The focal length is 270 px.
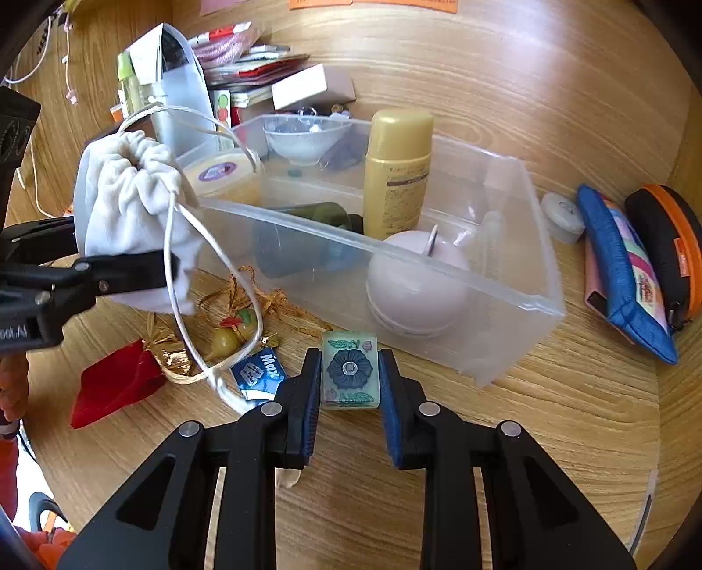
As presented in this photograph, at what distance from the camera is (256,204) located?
0.17m

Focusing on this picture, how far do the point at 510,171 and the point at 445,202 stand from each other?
2.71 inches

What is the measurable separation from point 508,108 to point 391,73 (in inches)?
5.48

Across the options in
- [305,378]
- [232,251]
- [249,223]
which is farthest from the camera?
[232,251]

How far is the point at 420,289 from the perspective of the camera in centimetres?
10.3

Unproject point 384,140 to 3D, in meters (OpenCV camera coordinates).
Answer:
(0.019, -0.076, 0.120)

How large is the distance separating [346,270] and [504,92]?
0.28 metres

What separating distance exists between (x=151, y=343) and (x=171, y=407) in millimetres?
39

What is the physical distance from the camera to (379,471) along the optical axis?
11.0 cm

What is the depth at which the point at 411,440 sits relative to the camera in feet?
0.22

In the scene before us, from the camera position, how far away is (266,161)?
27.0cm

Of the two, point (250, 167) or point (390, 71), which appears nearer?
point (250, 167)

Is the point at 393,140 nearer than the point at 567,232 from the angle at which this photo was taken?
Yes

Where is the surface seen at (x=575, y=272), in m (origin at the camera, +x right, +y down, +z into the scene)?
(0.230, -0.020, 0.201)

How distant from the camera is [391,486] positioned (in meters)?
0.10

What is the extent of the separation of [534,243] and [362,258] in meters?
0.09

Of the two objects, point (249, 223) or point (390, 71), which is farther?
point (390, 71)

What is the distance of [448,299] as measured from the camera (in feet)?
0.33

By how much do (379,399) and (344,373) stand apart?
0.059 ft

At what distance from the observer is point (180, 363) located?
12.3cm

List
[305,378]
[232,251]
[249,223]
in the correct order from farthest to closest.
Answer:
[232,251] > [249,223] > [305,378]

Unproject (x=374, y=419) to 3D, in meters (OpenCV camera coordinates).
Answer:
(0.014, 0.065, 0.127)

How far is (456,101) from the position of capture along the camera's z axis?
0.23 m
